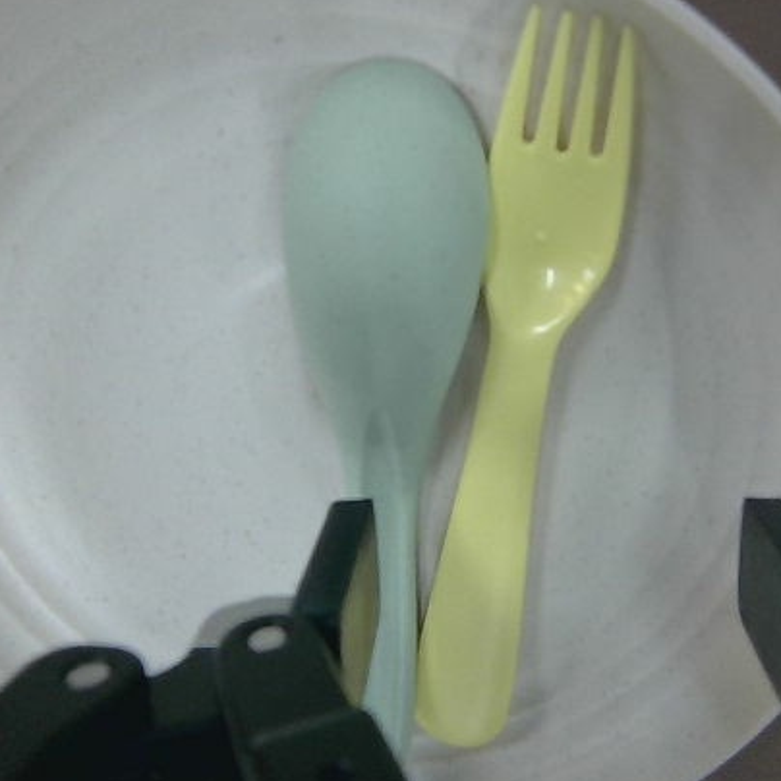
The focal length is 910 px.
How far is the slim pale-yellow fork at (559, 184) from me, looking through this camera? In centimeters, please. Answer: 16
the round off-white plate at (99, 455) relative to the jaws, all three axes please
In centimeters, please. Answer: 9 left, 1 up, 2 forward
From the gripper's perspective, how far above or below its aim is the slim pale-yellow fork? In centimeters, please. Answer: 6 up
